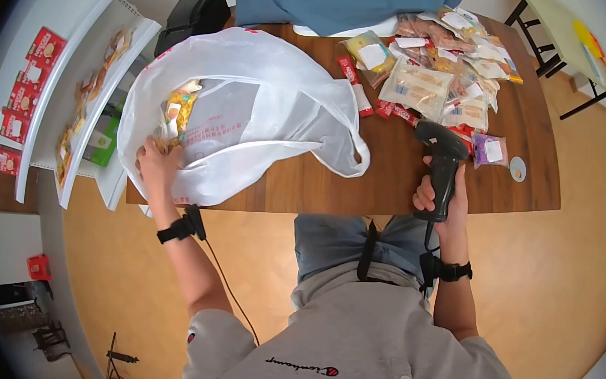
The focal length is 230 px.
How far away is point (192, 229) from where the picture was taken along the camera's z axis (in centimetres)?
39.6

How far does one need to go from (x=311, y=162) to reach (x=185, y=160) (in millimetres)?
282

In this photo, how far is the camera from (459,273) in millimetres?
329

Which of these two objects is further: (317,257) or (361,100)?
(317,257)

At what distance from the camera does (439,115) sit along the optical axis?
0.344m

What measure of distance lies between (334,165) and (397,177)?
12.4cm

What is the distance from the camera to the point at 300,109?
0.440m

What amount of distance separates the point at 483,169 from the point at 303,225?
0.451 metres

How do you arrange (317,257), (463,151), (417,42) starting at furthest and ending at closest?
(317,257), (417,42), (463,151)

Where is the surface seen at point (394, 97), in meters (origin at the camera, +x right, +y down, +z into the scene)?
(0.166, -0.168, 0.371)

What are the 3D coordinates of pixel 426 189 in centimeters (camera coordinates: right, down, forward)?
(20.5, -0.1, 34.5)

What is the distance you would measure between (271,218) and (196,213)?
2.227 feet

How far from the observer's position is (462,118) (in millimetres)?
355

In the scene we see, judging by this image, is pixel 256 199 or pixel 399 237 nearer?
pixel 256 199

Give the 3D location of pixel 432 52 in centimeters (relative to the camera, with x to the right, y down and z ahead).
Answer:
(25.2, -27.5, 34.4)

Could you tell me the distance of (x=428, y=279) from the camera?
0.382 m

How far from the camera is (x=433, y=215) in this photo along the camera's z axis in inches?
13.55

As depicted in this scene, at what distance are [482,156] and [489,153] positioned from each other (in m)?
0.023

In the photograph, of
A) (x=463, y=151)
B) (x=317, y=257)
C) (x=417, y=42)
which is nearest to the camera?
(x=463, y=151)

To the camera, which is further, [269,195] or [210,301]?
[269,195]

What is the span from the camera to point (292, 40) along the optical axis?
46.4 centimetres

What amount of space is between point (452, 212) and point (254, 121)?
41.1cm

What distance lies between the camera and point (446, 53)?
0.339 metres
